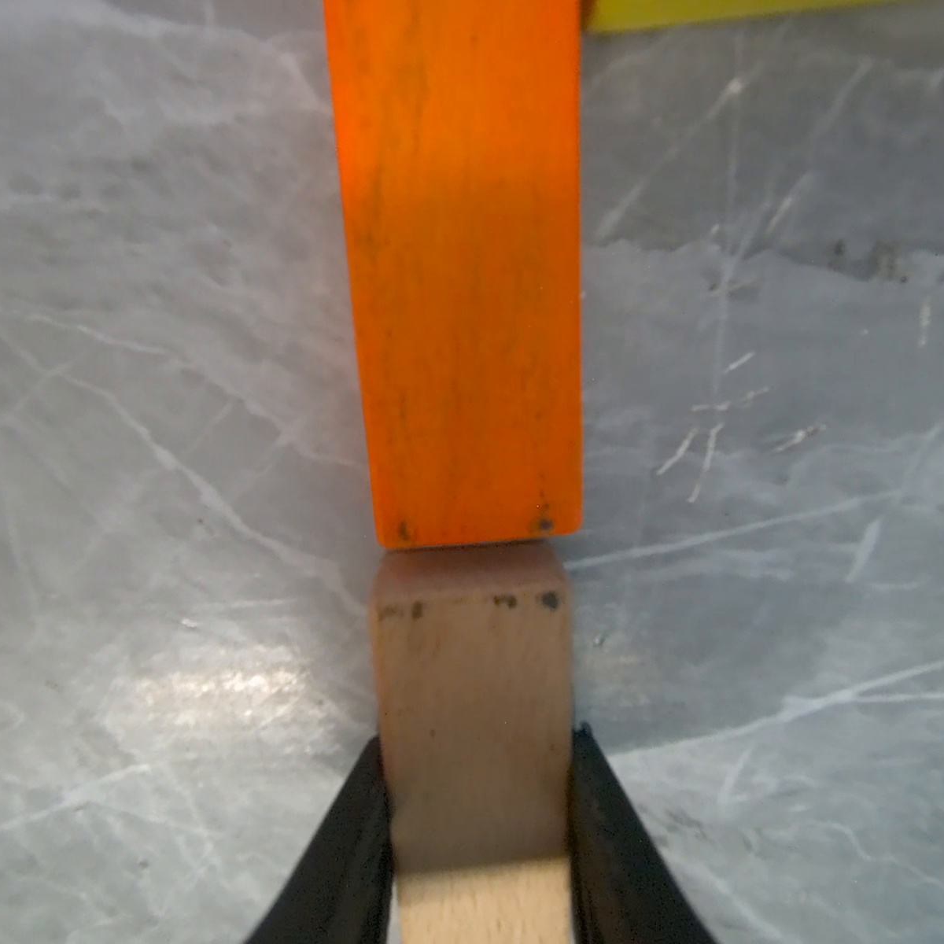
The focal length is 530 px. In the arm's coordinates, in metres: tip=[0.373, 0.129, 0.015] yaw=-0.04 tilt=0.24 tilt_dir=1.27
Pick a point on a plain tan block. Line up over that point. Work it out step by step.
Plain tan block: pixel (473, 679)
Going straight down, the gripper lands at: (486, 764)
Offset right in the image ≈ -0.003 m
Offset up in the image ≈ 0.027 m
Image right, in the arm's axes = (cos(yaw), sin(yaw)) = (cos(-0.04), sin(-0.04)) = (0.999, -0.040)
Image up, in the arm's axes = (-sin(yaw), cos(yaw)) = (0.040, 0.999)
Move = offset right * image right + offset up * image up = -0.003 * (0.999, -0.040) + 0.027 * (0.040, 0.999) = (-0.002, 0.027) m
New position = tip + move = (0.373, 0.129) + (-0.002, 0.027) = (0.371, 0.156) m
Distance to move = sqrt((-0.002)^2 + 0.027^2) = 0.027 m
Already lined up (within 0.02 m)? 0.027 >= 0.02, so no
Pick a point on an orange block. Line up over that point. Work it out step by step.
Orange block: pixel (462, 288)
Going straight down, the gripper lands at: (486, 764)
Offset right in the image ≈ -0.005 m
Offset up in the image ≈ 0.076 m
Image right, in the arm's axes = (cos(yaw), sin(yaw)) = (cos(-0.04), sin(-0.04)) = (0.999, -0.040)
Image up, in the arm's axes = (-sin(yaw), cos(yaw)) = (0.040, 0.999)
Move = offset right * image right + offset up * image up = -0.005 * (0.999, -0.040) + 0.076 * (0.040, 0.999) = (-0.002, 0.076) m
New position = tip + move = (0.373, 0.129) + (-0.002, 0.076) = (0.371, 0.205) m
Distance to move = sqrt((-0.002)^2 + 0.076^2) = 0.076 m
Already lined up (within 0.02 m)? 0.076 >= 0.02, so no
